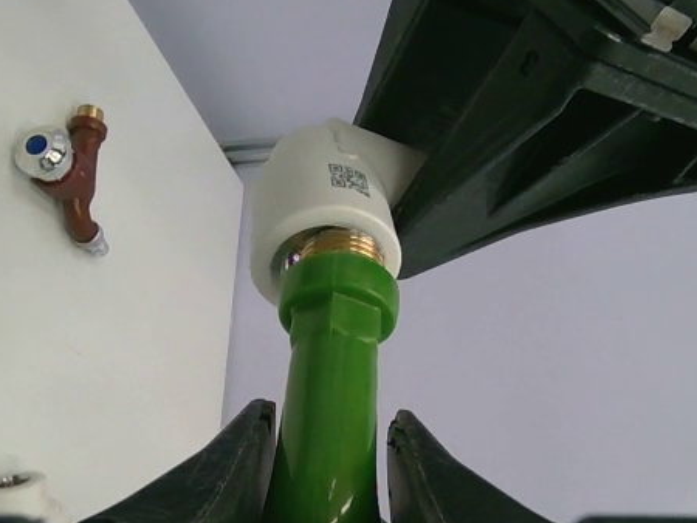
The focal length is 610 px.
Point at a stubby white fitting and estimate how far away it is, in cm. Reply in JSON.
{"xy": [332, 174], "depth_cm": 14.1}
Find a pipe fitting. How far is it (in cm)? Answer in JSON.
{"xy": [56, 158], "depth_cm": 40.5}
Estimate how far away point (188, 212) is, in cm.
67.0
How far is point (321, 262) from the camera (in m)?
0.13
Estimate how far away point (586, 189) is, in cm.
16.7
